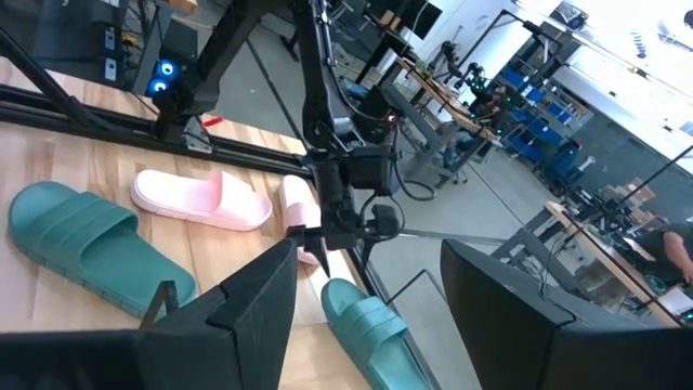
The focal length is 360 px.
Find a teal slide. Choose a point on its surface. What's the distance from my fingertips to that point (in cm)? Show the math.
Where the fingertips would meet: at (378, 252), depth ≈ 10.9 cm
Teal slide: at (73, 231), depth ≈ 42.6 cm
Ahead = object depth - fingertip depth = 42.6 - 10.9 = 31.7 cm
Right of the fingertips ≈ -34.0 cm
Down from the fingertips ≈ 2.9 cm
Distance = √(ahead² + right² + down²) = √(31.7² + (-34.0)² + 2.9²) = 46.6 cm
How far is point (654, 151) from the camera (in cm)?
439.3
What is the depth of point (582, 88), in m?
4.983
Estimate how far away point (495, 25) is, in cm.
403.4
